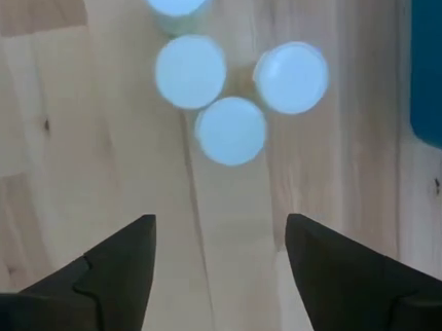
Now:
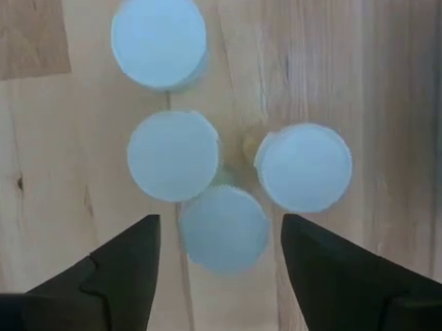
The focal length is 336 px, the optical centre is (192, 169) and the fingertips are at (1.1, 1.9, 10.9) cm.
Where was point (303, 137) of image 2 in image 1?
[290, 52]
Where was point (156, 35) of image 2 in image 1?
out of view
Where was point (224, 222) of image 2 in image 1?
[232, 124]
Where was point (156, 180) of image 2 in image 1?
[181, 90]
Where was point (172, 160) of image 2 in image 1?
[190, 75]
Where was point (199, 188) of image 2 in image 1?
[211, 98]
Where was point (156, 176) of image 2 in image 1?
[181, 86]
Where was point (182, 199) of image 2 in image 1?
[199, 106]
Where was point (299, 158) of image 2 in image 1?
[287, 70]
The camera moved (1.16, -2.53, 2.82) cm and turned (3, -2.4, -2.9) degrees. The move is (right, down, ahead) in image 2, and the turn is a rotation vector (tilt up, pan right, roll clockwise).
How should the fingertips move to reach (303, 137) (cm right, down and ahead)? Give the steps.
Match in image 1: (290, 52)
Lens distortion: small
Corrected for the turn = (290, 52) rotated by (-3, 2.4, 2.9) degrees = (309, 75)
Shift in y = 75 − 137 = -62 px
Pixels from centre = 75 − 169 = -94 px
Depth = (focal length × move down − pixels from centre × move ahead) ÷ shift = (336 × (-2.53) − (-94) × 2.82) ÷ (-62) = (-850.08 − (-265.08)) ÷ (-62) = -585 ÷ (-62) = 9.4 cm
Right of the camera = (x − centre x) × depth ÷ focal length = (303 − 192) × 9.4 ÷ 336 = 3.1 cm
Down from the camera = (y − centre y) × depth ÷ focal length = (137 − 169) × 9.4 ÷ 336 = -0.9 cm
From the fingertips = (right, down, depth) − fingertips = (3.1, -0.9, 9.4) − (1.1, 1.9, 10.9) = (2.0, -2.8, -1.5) cm
Between the fingers? no
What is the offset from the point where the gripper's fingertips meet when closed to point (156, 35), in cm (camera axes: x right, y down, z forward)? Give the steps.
Match in image 1: out of view, so can't triangulate
Depth ≈ 9.1 cm
Right of the camera = (x − centre x) × depth ÷ focal length = (156 − 192) × 9.1 ÷ 336 = -1.0 cm
Down from the camera = (y − centre y) × depth ÷ focal length = (35 − 169) × 9.1 ÷ 336 = -3.6 cm
From the fingertips = (right, down, depth) − fingertips = (-1.0, -3.6, 9.1) − (1.1, 1.9, 10.9) = (-2.1, -5.5, -1.8) cm
Between the fingers? no
